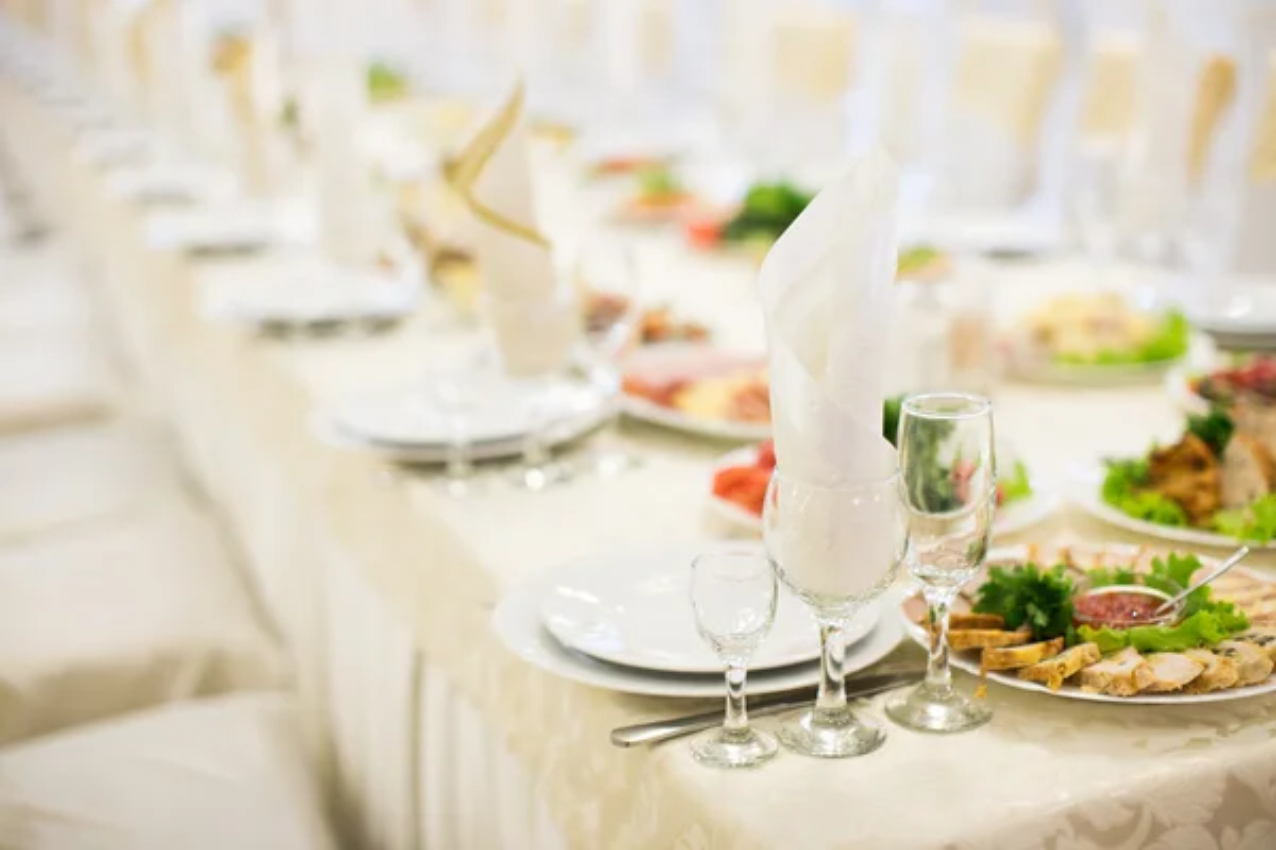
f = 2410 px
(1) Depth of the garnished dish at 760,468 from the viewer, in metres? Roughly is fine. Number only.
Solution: 1.74
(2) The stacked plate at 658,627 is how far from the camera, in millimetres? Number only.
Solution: 1487
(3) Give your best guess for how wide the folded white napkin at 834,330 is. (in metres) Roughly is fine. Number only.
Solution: 0.07
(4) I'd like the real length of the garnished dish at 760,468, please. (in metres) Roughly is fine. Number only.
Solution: 0.24
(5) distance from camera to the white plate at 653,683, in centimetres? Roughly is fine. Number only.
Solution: 143
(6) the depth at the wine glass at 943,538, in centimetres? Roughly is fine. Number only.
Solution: 137
